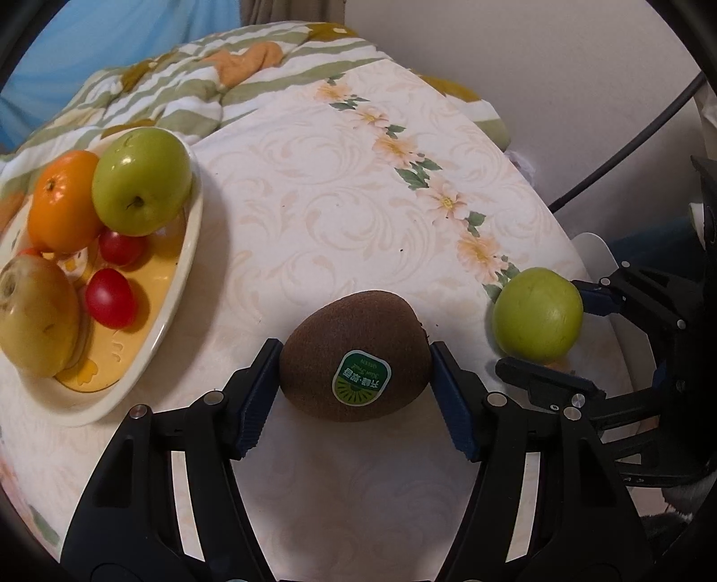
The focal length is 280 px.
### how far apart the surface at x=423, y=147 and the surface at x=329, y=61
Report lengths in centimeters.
58.2

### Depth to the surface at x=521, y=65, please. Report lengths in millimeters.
434

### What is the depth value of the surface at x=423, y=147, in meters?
0.199

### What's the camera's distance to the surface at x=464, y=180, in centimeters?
18.9

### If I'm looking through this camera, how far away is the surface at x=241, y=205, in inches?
6.2

